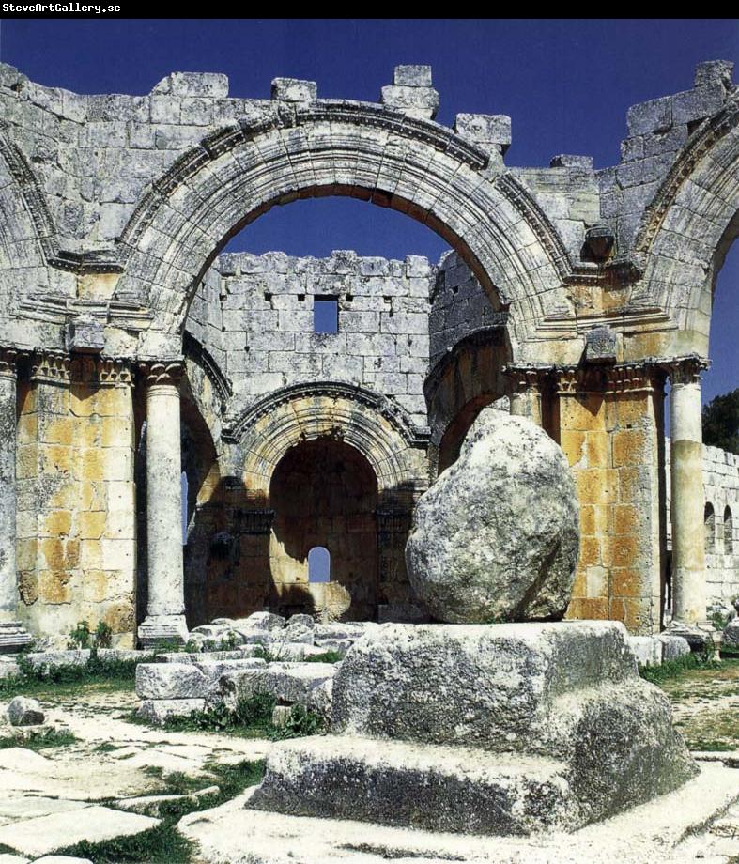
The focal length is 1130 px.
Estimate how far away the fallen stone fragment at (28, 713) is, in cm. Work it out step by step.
Endpoints: (7, 711), (44, 712)
Real span: about 27.5 cm
Span in pixels = sqrt((44 - 7)^2 + (712 - 711)^2) = 37 px
Distance = focal length * real span / span in pixels = 1130 * 27.5 / 37 = 839.9 cm
